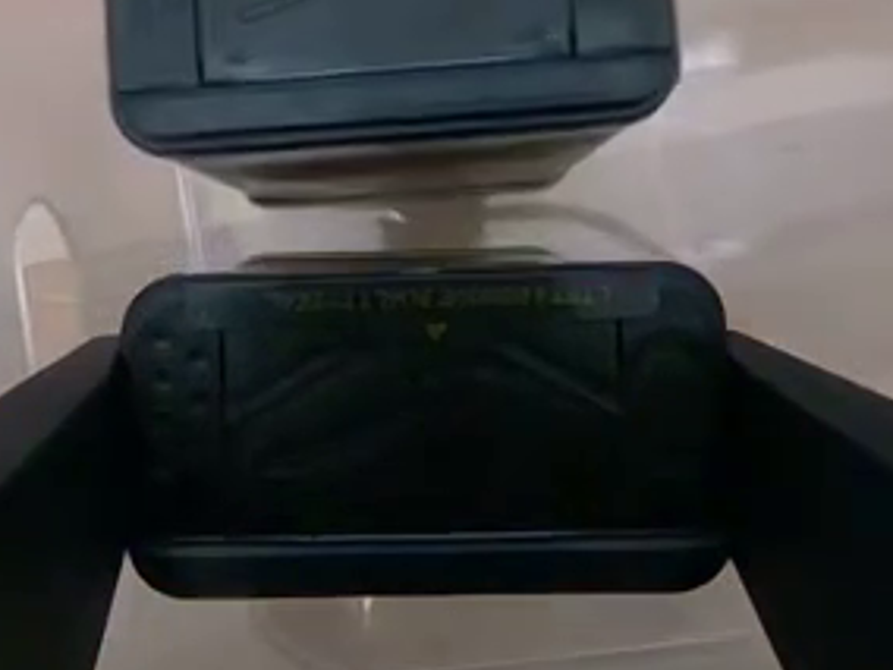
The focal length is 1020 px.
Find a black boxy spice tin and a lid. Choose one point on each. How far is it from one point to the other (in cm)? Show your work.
Black boxy spice tin: pixel (426, 423), depth ~ 9.1 cm
Lid: pixel (180, 423), depth ~ 9.4 cm
Difference in the image plane ~ 2.2 cm
Depth difference = 9.4 - 9.1 = 0.3 cm
Total distance = sqrt(difference in the image plane**2 + depth difference**2) = sqrt(2.2**2 + 0.3**2) = 2.2 cm
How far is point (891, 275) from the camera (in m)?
0.178
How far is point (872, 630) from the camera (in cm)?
7.2
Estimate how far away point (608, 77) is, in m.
0.099
